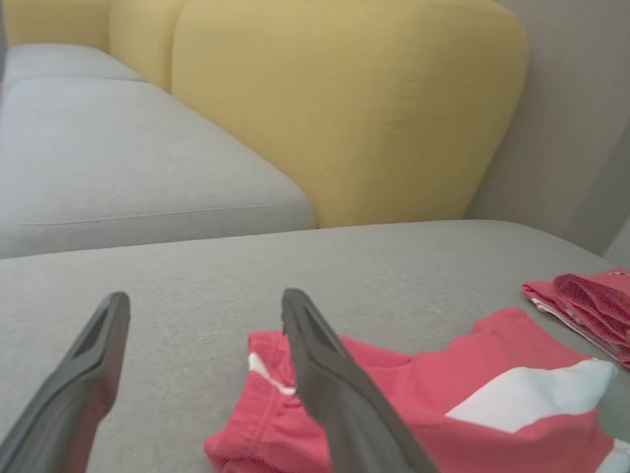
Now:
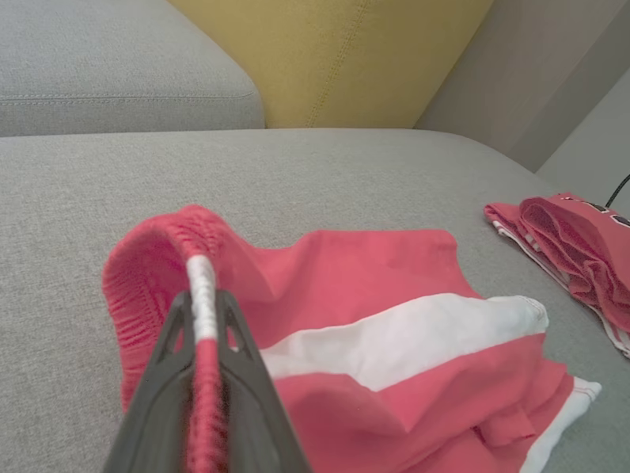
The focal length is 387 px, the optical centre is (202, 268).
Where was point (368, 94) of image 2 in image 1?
[408, 192]
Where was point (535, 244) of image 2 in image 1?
[576, 317]
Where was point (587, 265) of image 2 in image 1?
[629, 334]
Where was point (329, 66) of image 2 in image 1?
[368, 173]
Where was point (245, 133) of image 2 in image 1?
[293, 234]
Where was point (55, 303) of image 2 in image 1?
[143, 366]
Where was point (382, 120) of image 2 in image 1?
[428, 213]
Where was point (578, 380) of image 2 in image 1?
[618, 442]
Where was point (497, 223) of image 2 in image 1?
[536, 300]
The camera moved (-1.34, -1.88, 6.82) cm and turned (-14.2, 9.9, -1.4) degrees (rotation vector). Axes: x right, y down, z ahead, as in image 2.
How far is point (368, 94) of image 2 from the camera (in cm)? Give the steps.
Match in image 1: (408, 192)
Lens distortion: small
With the camera's turn undone = (408, 192) rotated by (14.2, -9.9, 1.4) degrees = (344, 100)
Shift in x = 344 - 368 = -24 px
Pixels from centre = 344 - 202 = 142 px
Depth = (focal length × move right - pixels from centre × move ahead) / shift = (387 × (-1.34) - 142 × 6.82) / (-24) = (-518.58 - 968.44) / (-24) = -1487.02 / (-24) = 62.0 cm
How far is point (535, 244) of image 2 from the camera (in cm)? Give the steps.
Match in image 1: (576, 317)
Lens distortion: too large to triangulate
Depth ≈ 34.2 cm
